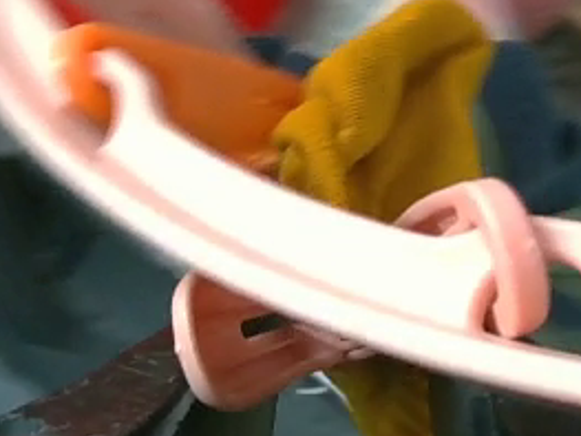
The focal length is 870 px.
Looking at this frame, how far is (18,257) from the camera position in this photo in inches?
7.47

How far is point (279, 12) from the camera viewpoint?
1.963ft

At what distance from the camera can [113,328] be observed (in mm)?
594

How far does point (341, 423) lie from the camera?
1.632 feet

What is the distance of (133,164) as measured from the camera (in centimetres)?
10.0

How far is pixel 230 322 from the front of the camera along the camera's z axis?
0.107 meters

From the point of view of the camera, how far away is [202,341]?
0.332 feet

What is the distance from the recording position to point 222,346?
103 millimetres

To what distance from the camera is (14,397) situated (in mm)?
621
